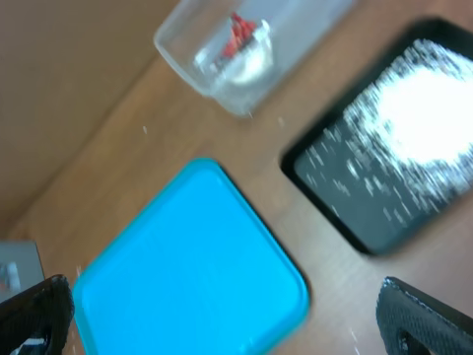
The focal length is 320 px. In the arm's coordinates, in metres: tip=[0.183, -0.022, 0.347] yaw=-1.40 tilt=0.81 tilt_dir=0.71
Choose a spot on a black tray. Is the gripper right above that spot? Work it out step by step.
Black tray: pixel (377, 213)
Spot straight below the gripper: (360, 265)
Error right in the picture ≈ 0.026 m
Error up in the picture ≈ 0.064 m
Picture right, in the arm's axes = (cos(yaw), sin(yaw)) = (cos(-1.40), sin(-1.40)) = (0.170, -0.985)
Picture up, in the arm's axes = (-sin(yaw), cos(yaw)) = (0.985, 0.170)
Move = error right × picture right + error up × picture up = 0.026 × (0.170, -0.985) + 0.064 × (0.985, 0.170) = (0.067, -0.015) m
Target = tip + move = (0.183, -0.022) + (0.067, -0.015) = (0.250, -0.037) m
Length of the move = √(0.067² + (-0.015)²) = 0.069 m
Lined up (within 0.02 m)? 0.069 ≥ 0.02, so no
